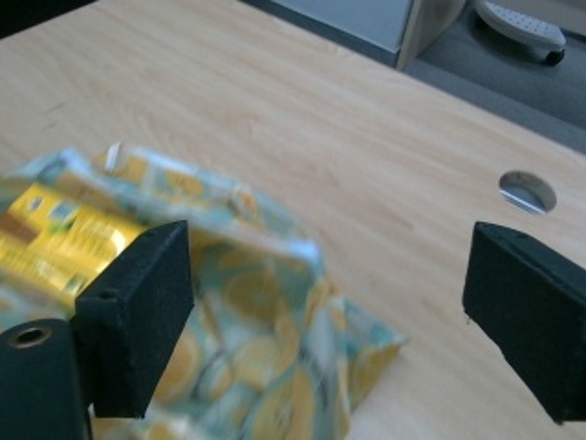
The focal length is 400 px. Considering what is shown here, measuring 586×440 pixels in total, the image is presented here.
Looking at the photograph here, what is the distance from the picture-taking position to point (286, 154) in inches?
14.21

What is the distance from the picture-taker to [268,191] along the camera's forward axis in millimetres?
333

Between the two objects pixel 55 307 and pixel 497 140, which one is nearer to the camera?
pixel 55 307

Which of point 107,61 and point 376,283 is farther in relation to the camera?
point 107,61

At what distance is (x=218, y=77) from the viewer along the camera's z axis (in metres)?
0.424

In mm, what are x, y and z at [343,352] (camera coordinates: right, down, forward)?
(28, 73, 217)

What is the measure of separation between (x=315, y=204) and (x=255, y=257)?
9.3cm

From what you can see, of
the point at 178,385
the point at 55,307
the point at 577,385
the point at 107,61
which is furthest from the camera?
the point at 107,61

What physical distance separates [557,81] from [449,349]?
164.9cm

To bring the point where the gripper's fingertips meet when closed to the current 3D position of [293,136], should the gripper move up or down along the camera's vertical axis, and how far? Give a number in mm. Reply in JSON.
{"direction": "up", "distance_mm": 85}

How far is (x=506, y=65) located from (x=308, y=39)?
140.1cm

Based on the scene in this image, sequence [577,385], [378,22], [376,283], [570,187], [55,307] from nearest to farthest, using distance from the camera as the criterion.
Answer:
[577,385]
[55,307]
[376,283]
[570,187]
[378,22]

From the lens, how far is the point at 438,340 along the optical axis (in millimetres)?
265

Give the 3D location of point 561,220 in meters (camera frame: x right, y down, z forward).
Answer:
(0.225, 0.001, 0.331)

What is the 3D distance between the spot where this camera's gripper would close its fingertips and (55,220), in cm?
12.9

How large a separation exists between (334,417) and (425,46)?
1.654 meters

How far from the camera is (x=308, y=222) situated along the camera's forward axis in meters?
0.316

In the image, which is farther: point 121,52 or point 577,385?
point 121,52

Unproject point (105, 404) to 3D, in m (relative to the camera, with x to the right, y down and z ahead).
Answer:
(-0.032, 0.032, 0.068)

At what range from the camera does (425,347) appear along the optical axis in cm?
26.1

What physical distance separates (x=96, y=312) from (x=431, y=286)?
0.861 feet

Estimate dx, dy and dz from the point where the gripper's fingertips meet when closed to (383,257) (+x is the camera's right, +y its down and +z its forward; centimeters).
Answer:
(5.9, 2.2, 18.8)

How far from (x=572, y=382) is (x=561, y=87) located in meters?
1.787

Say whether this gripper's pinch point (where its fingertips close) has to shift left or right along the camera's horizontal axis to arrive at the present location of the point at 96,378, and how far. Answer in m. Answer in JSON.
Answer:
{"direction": "left", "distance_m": 0.042}

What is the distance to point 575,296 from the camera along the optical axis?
0.214 feet

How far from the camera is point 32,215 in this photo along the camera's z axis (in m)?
0.176

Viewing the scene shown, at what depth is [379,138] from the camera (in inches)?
15.01
